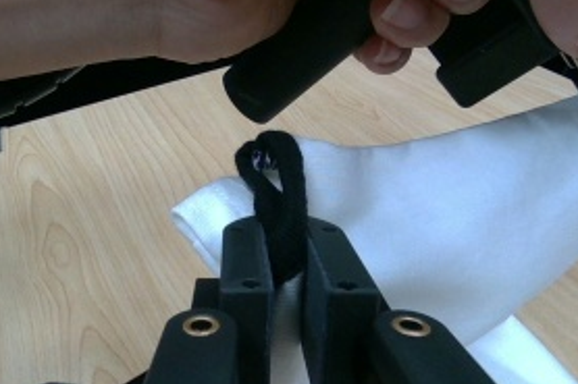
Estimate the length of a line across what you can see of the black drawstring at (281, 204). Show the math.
Physical size ≈ 1.1 cm
Edge pixels: (256, 213), (304, 197)
Size in pixels = sqrt((304 - 256)^2 + (213 - 197)^2) = 51 px
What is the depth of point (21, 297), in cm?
27.6
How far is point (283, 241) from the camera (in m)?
0.096
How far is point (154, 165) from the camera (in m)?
0.365
